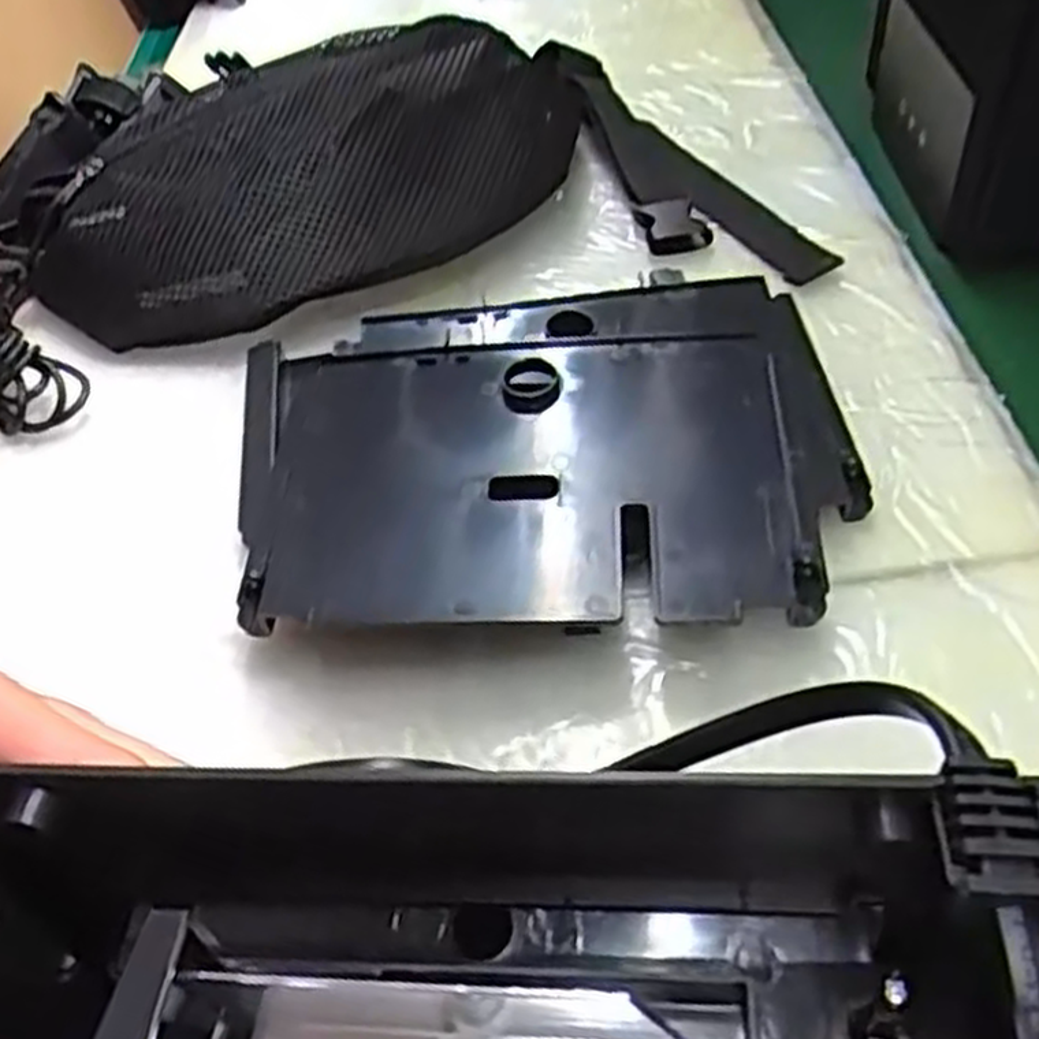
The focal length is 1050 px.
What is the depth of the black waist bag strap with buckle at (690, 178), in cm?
53.2
